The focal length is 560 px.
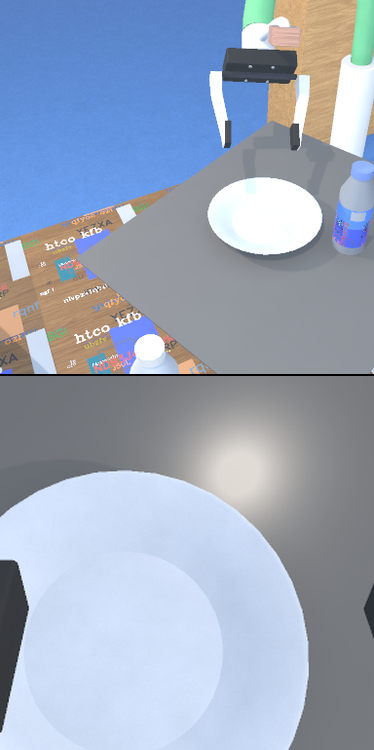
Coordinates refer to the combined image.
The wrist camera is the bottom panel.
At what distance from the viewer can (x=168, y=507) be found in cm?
30.3

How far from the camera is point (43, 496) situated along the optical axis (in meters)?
0.286

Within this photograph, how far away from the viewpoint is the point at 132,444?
1.066 feet

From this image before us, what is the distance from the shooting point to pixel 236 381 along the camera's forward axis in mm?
345

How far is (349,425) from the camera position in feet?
1.151

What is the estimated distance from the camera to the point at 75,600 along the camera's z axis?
0.977 feet

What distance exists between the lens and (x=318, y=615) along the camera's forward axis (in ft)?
1.057

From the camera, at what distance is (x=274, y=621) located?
0.981ft

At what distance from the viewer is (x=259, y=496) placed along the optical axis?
331mm

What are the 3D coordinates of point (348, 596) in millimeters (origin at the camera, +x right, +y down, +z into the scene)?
(93, 19, 327)

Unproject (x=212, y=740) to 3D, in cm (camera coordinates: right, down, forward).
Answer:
(1.3, 8.9, 29.0)
